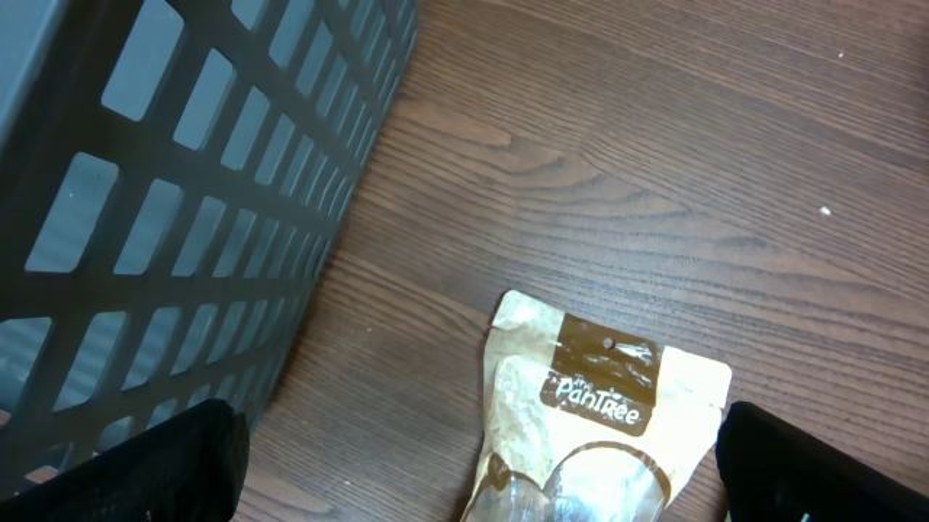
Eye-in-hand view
Could you tell me whether the brown label near column 601, row 383 would fit into a gap 170 mm wide? Reply YES or NO. -> YES
Give me the range from the camera to the brown label near column 601, row 383. -> In this image, the depth of the brown label near column 601, row 383 is roughly 302 mm.
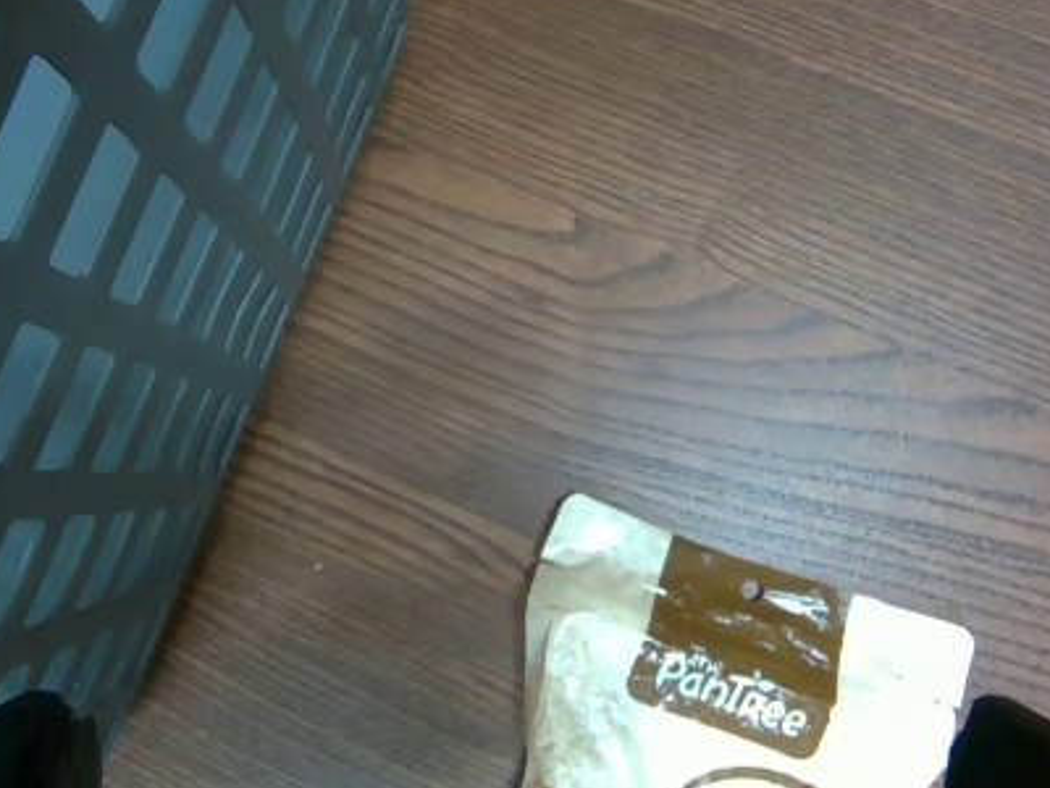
Give me the range from the camera to the brown label near column 738, row 660. -> In this image, the depth of the brown label near column 738, row 660 is roughly 302 mm.
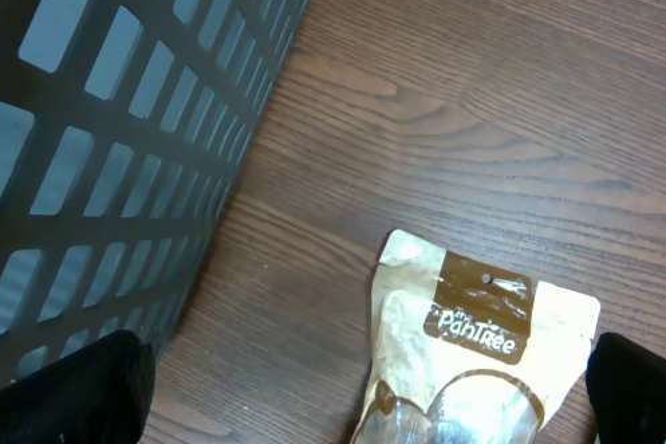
Give me the range from the camera to the brown label near column 480, row 315. -> In this image, the depth of the brown label near column 480, row 315 is roughly 302 mm.
